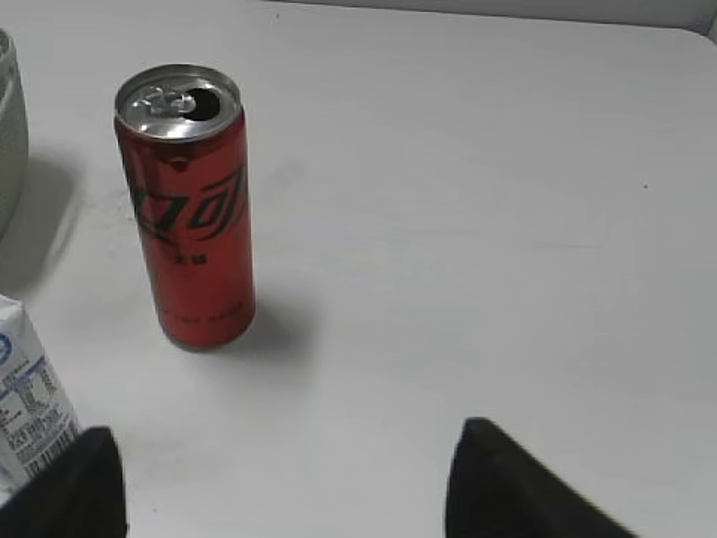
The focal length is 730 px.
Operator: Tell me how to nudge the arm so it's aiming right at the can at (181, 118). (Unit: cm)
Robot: Go 3.9cm to the left and 2.9cm up.
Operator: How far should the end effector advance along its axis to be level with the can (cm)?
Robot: 20.4cm from the fingertips.
